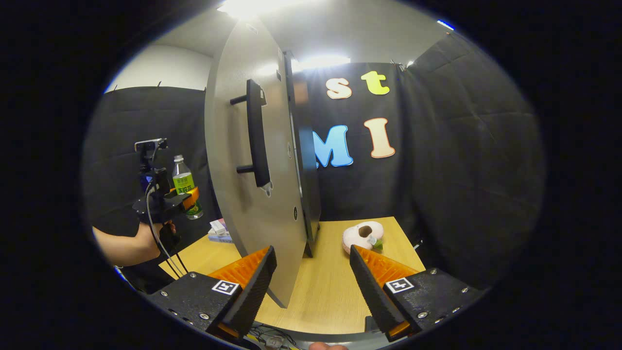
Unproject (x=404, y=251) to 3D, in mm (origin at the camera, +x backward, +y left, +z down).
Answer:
(-484, -375, 332)

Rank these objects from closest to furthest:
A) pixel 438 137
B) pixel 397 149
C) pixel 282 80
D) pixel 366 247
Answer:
pixel 282 80, pixel 366 247, pixel 438 137, pixel 397 149

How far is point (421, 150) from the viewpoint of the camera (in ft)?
2.542

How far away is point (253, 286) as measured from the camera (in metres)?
0.073

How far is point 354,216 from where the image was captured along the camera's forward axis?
941mm

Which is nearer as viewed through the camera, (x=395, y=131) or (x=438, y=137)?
(x=438, y=137)

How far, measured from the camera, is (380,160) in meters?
0.910

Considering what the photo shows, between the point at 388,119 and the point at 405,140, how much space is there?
19.8cm

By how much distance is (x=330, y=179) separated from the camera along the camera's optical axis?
98.2 cm

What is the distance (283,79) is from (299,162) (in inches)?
11.99

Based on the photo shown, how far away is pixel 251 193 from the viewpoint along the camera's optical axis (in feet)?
0.652

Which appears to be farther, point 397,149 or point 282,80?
point 397,149

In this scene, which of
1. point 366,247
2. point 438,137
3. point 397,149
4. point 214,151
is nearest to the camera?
point 214,151

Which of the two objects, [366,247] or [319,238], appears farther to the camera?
[319,238]

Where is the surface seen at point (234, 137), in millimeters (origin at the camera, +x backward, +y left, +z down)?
(-165, 94, -57)

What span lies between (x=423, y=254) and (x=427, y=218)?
0.288 metres

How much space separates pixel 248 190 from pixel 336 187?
81.8cm

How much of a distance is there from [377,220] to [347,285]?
1.520 ft

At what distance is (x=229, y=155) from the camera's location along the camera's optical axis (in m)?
0.155

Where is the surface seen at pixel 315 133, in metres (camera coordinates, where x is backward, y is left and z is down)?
(-1.030, -0.025, -0.351)

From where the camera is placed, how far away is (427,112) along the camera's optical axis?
68.7 cm

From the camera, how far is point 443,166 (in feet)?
2.010

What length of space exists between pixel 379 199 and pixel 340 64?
130.3 centimetres
